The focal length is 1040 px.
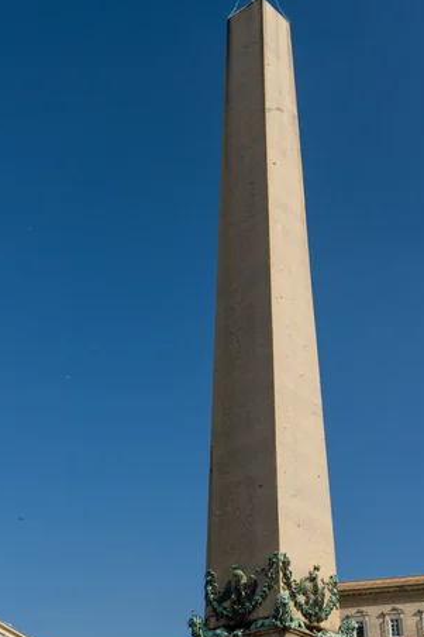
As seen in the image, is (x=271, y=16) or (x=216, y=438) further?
(x=271, y=16)

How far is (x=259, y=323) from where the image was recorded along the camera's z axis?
1370 centimetres

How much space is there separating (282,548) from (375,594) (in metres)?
52.6

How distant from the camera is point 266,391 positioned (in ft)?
43.1

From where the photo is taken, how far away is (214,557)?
42.3 ft

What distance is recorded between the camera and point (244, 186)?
1489 cm

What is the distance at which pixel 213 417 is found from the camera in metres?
13.7

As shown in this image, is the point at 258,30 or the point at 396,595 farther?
the point at 396,595

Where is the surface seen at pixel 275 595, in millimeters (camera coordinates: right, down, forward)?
(721, 3151, 11839)

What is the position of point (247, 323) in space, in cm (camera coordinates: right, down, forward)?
(47, 7, 1385)

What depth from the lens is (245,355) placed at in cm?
1363

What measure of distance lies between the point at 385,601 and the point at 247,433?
52.1m

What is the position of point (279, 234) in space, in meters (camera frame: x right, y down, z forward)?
(0.93, -1.16, 14.31)

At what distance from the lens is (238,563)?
491 inches

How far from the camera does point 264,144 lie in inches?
589

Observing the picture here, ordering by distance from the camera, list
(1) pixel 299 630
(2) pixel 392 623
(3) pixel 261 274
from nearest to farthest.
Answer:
(1) pixel 299 630, (3) pixel 261 274, (2) pixel 392 623

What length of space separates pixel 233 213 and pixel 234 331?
1.91 meters

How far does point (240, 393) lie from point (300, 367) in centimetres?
90

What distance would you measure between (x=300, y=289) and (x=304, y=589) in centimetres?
419

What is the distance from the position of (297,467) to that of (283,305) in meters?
2.25

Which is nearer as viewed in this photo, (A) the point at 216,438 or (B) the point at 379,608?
(A) the point at 216,438

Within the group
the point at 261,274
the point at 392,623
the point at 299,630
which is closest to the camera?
the point at 299,630

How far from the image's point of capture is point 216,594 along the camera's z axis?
12.6 m
